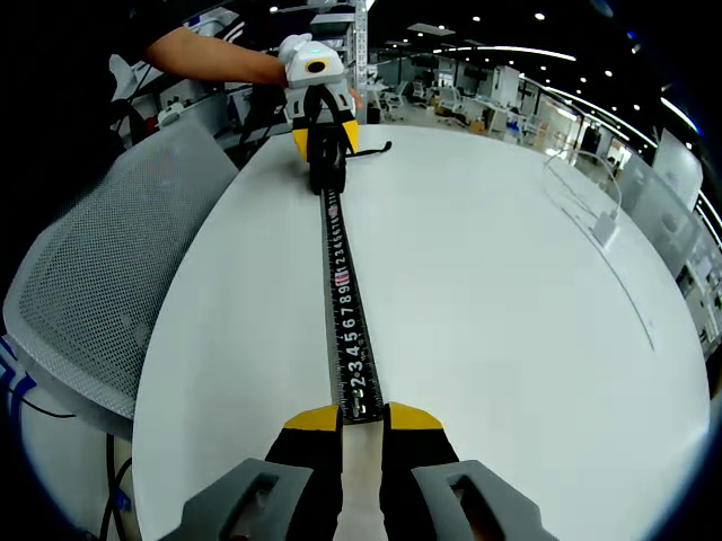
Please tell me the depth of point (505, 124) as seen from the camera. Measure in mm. 3014
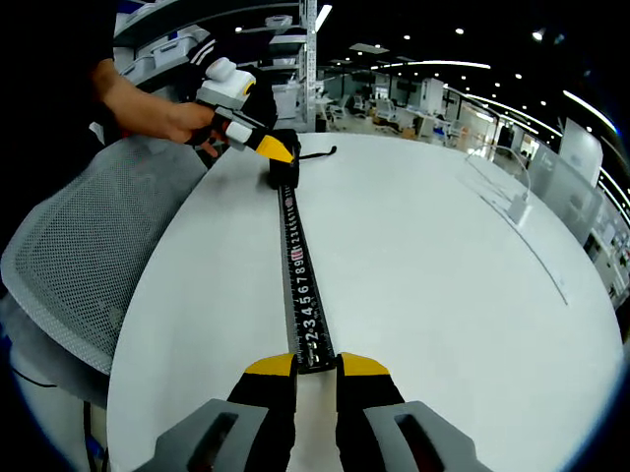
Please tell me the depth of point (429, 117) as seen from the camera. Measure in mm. 3290
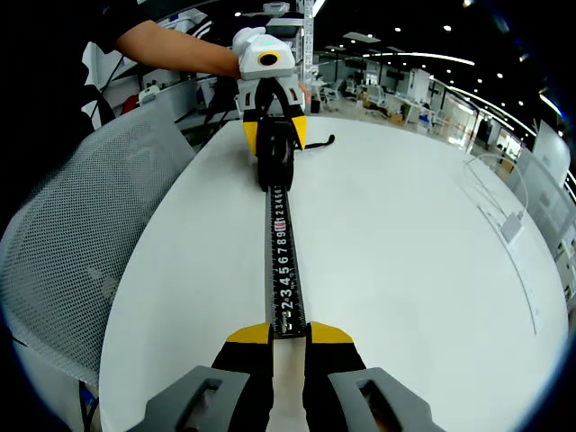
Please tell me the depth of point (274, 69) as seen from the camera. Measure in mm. 199
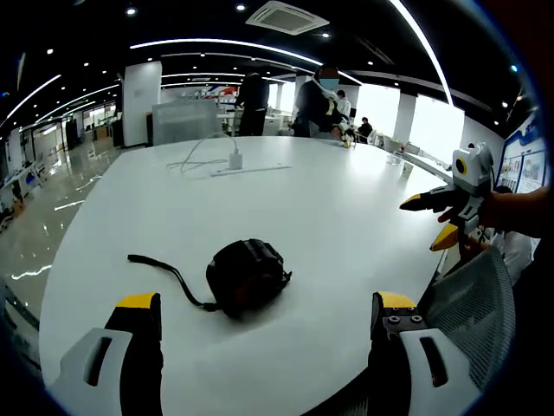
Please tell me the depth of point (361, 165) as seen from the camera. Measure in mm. 861
